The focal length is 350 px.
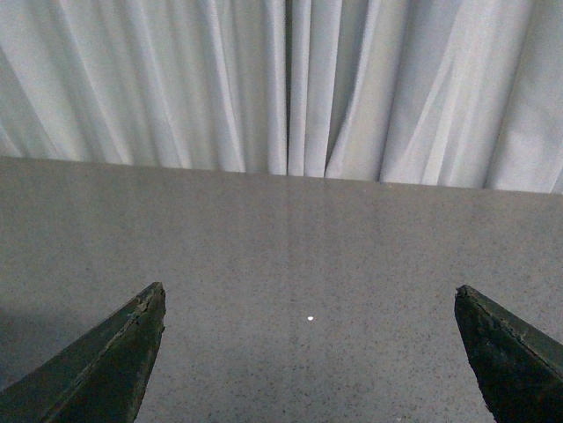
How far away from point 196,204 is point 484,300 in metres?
0.55

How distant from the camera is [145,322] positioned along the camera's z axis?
3.34 inches

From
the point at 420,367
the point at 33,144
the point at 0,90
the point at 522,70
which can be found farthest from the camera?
the point at 33,144

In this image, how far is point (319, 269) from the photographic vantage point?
446mm

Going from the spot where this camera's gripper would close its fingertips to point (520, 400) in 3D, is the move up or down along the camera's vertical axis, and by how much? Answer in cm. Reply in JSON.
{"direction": "down", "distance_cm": 1.7}

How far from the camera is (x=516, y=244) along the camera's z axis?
0.47 meters

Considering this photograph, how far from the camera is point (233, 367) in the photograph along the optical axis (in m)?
0.33

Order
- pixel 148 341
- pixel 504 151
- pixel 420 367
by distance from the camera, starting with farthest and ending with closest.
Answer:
pixel 504 151, pixel 420 367, pixel 148 341

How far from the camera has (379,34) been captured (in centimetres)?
50.5

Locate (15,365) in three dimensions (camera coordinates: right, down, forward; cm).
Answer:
(-26.5, 14.8, 34.5)

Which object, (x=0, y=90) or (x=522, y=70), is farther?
(x=0, y=90)

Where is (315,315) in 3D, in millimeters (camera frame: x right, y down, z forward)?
(37, 109, 381)

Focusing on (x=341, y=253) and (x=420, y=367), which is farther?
(x=341, y=253)

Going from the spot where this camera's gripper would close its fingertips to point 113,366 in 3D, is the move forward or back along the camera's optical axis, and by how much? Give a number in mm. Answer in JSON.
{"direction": "back", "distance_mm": 27}

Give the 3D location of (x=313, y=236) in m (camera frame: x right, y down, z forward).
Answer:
(0.046, 0.030, 0.507)

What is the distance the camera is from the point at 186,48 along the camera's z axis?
1.968 feet

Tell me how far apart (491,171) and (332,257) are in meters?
0.34

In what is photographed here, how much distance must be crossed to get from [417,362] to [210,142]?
0.53 m

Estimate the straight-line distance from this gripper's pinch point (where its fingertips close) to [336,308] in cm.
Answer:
30.4

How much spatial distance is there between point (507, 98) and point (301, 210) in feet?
1.17

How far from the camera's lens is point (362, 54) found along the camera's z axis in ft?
1.68

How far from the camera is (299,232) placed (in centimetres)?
51.7

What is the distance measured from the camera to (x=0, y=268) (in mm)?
466

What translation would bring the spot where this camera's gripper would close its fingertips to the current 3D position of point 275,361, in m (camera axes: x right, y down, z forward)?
(-0.014, 0.117, 0.234)

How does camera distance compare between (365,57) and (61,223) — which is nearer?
(365,57)

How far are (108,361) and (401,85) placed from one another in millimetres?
561

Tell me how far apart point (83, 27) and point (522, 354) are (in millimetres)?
745
